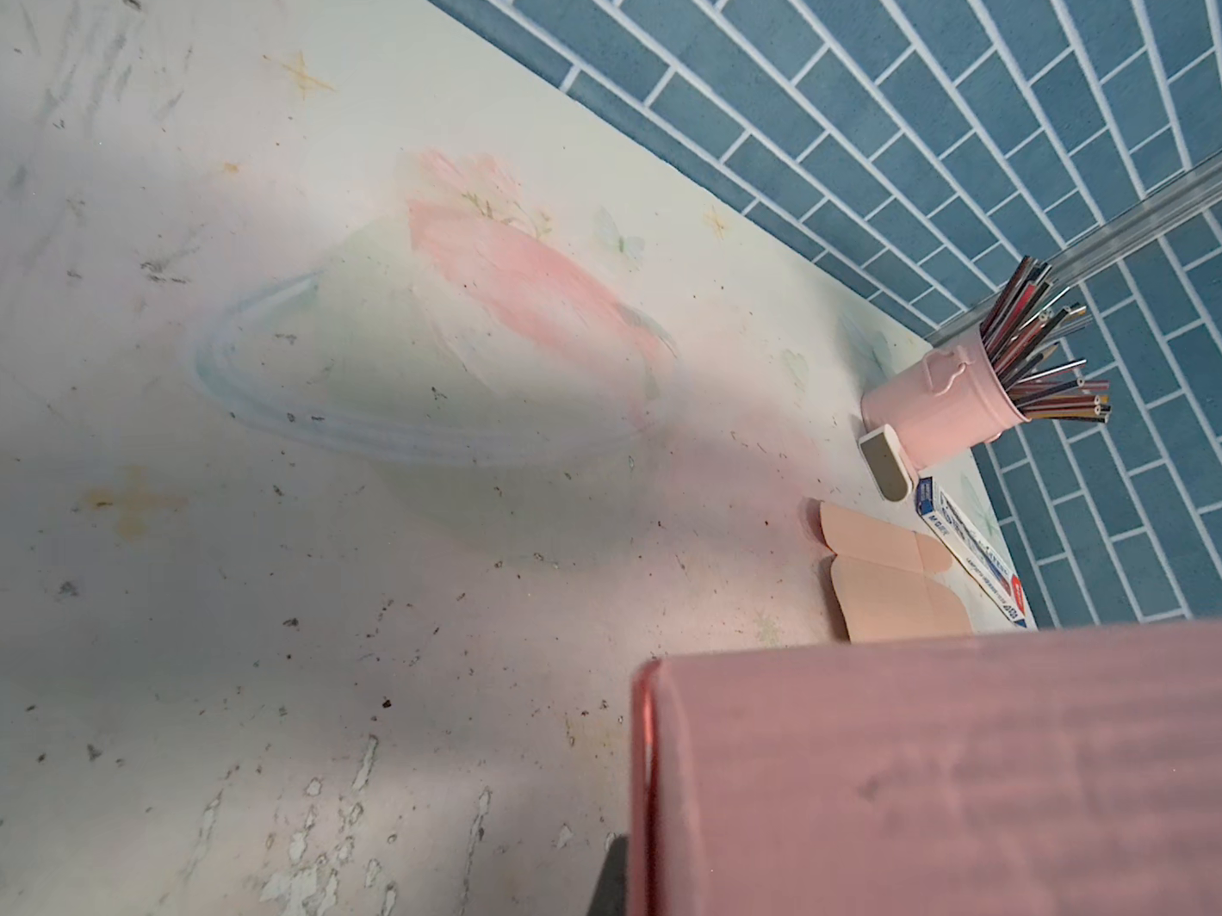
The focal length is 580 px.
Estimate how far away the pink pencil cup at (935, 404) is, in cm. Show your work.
Actual size ≈ 8.7 cm
Edge pixels: (914, 364), (961, 451)
Size in the image = √((961 − 914)² + (451 − 364)²) = 99 px
Depth = focal length × actual size ÷ size in the image = 580 × 8.7 ÷ 99 = 51.0 cm
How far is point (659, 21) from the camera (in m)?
0.431
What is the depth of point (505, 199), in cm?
34.7
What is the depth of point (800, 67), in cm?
47.9
